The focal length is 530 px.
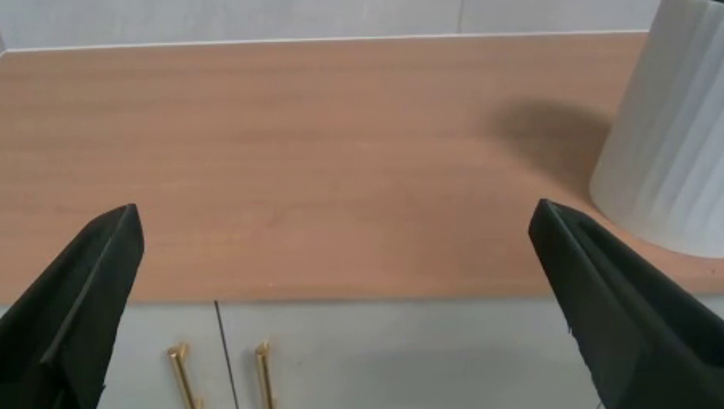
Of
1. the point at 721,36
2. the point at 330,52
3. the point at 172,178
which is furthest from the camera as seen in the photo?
the point at 330,52

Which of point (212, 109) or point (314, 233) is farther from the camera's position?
point (212, 109)

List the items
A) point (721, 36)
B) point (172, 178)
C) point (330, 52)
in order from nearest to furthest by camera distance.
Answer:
point (721, 36), point (172, 178), point (330, 52)

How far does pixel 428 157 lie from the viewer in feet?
1.891

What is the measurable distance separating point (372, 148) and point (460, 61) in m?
0.305

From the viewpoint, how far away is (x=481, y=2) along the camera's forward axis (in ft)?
2.935

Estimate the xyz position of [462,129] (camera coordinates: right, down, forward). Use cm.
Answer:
(11.4, -8.8, 63.5)

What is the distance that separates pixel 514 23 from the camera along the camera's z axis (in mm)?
921

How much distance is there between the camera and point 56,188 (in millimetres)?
511

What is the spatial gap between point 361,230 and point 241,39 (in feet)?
1.837

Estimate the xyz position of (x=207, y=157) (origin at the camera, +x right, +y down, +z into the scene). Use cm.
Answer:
(-17.2, -5.2, 56.5)

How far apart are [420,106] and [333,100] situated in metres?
0.112

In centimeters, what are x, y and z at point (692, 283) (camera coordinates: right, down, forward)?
(26.1, 6.3, 43.9)

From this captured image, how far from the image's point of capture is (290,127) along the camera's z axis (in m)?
0.630

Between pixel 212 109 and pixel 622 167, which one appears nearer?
pixel 622 167

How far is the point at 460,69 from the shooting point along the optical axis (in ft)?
2.585

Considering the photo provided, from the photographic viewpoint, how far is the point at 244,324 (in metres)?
0.434

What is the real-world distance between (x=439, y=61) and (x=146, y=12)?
0.487 m

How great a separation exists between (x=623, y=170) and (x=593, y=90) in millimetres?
300

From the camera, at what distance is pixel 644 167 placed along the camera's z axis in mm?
459

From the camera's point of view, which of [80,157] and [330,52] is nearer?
[80,157]

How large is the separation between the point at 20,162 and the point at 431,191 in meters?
0.457

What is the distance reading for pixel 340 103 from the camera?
68.8 cm
